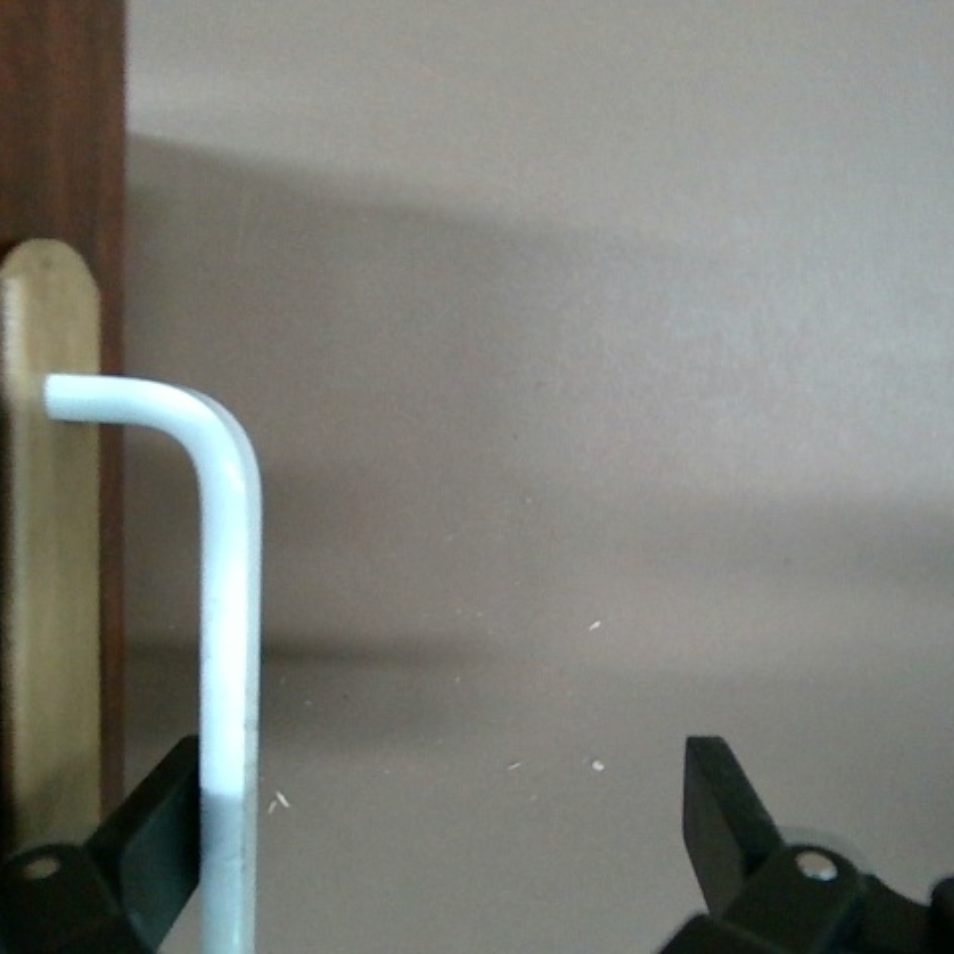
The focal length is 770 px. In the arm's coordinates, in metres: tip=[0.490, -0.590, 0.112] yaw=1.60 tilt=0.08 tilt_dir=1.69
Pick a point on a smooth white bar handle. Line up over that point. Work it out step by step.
Smooth white bar handle: at (94, 398)
Spot straight below the gripper: (450, 628)
Gap right in the image ≈ -0.052 m
Gap up in the image ≈ 0.081 m
Image right, in the arm's axes = (cos(yaw), sin(yaw)) = (cos(1.60), sin(1.60)) = (-0.029, 1.000)
Image up, in the arm's axes = (-sin(yaw), cos(yaw)) = (-1.000, -0.029)
Move = gap right × image right + gap up × image up = -0.052 × (-0.029, 1.000) + 0.081 × (-1.000, -0.029) = (-0.079, -0.054) m
Target = tip + move = (0.490, -0.590) + (-0.079, -0.054) = (0.411, -0.644) m
Distance to move = √((-0.079)² + (-0.054)²) = 0.096 m
Already lined up (within 0.02 m)? 0.096 ≥ 0.02, so no
